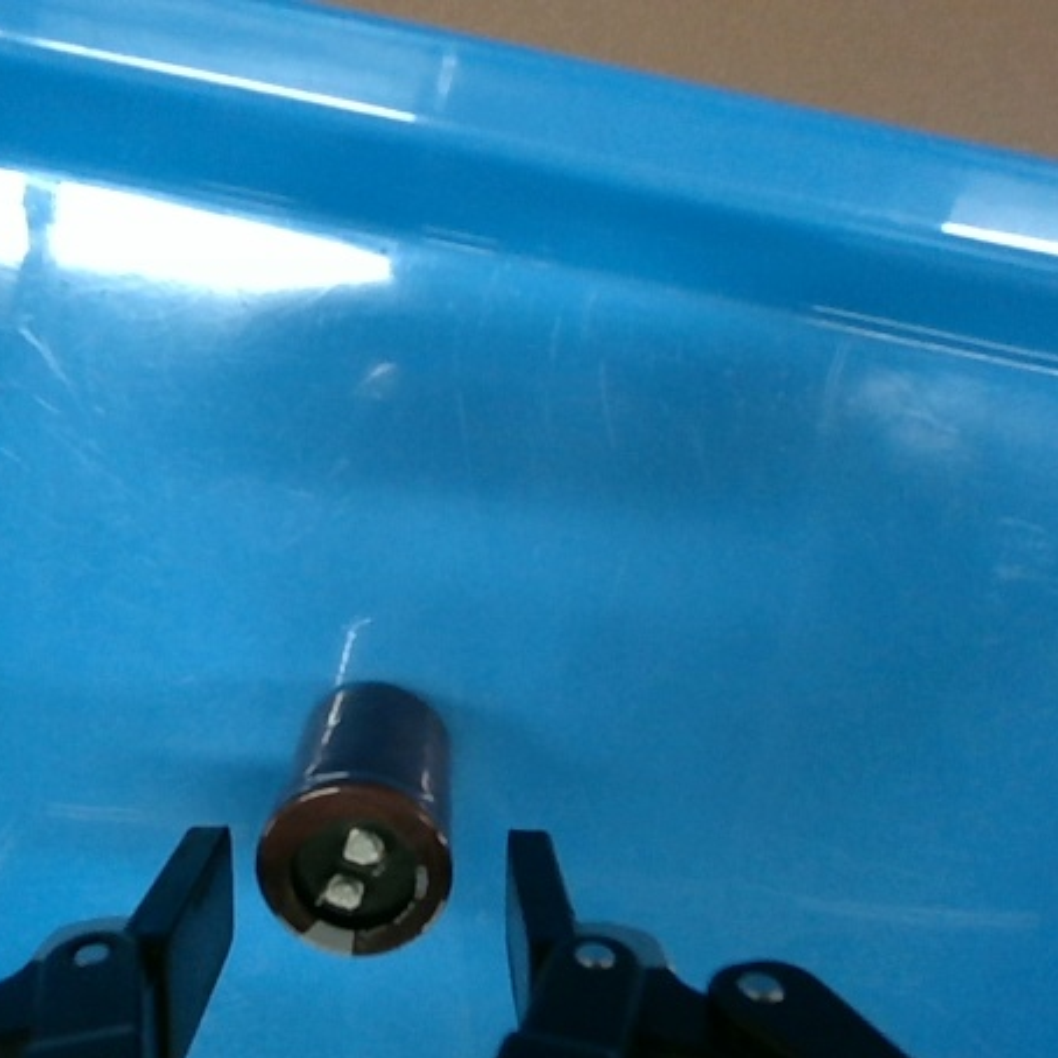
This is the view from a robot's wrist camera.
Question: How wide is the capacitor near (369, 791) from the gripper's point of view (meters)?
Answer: I'd say 0.029 m.

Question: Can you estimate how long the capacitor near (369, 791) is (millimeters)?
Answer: 48 mm, roughly.

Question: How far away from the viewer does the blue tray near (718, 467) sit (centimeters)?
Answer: Estimated at 16.2 cm.

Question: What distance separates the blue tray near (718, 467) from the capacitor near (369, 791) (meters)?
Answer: They're about 0.084 m apart.

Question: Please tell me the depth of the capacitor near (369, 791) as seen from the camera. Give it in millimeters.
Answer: Approximately 137 mm.

